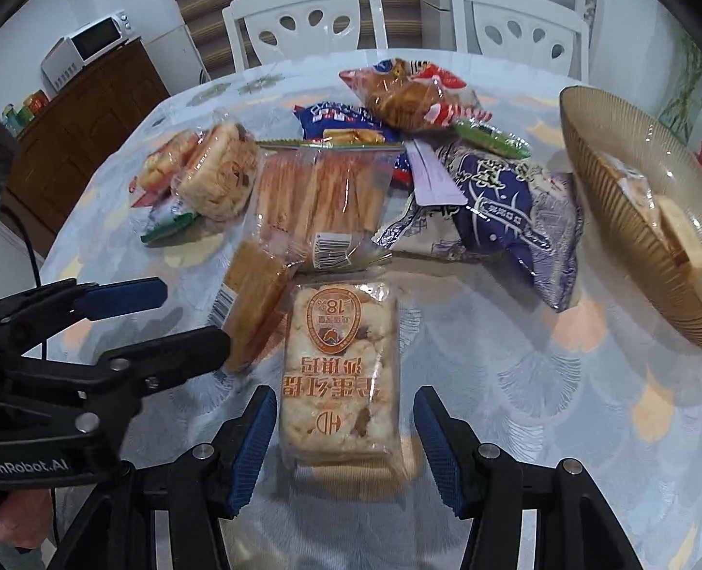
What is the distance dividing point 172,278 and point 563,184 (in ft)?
0.918

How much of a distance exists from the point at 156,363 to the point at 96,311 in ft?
0.273

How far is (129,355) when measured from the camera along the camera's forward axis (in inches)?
3.02

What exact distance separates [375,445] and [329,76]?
1.469 feet

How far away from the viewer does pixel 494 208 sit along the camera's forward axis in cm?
13.1

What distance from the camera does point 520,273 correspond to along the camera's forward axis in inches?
4.99

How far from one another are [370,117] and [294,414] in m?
0.226

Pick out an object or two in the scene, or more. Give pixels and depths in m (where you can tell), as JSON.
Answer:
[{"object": "ribbed amber bowl", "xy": [604, 206]}, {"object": "orange-printed rice cracker pack", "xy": [338, 370], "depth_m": 0.114}]

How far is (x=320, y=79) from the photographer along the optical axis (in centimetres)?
35.2

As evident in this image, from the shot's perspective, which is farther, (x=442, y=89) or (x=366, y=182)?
(x=442, y=89)

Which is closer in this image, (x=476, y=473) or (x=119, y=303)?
(x=476, y=473)

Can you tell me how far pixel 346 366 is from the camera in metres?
0.114

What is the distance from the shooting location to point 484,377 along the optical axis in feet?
0.440

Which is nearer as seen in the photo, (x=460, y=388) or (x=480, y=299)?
(x=460, y=388)

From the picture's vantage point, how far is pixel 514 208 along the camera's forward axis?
5.07 inches

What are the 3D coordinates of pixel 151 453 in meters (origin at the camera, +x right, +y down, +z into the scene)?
(-0.121, 0.099, 0.129)

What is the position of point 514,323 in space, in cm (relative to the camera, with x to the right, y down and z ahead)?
(9.0, 1.9, 14.6)

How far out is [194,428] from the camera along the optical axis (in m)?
0.136
